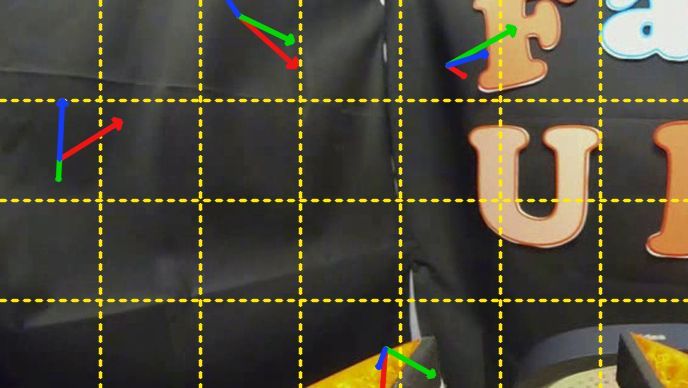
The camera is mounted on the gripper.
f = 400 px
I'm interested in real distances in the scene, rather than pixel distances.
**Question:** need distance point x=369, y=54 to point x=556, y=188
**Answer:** 681 mm

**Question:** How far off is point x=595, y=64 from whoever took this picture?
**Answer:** 680 mm

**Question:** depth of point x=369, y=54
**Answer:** 1087 mm

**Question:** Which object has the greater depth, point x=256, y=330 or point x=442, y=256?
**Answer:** point x=442, y=256

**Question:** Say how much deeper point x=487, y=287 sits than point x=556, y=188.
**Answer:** 234 mm

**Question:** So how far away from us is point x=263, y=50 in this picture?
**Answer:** 797 mm

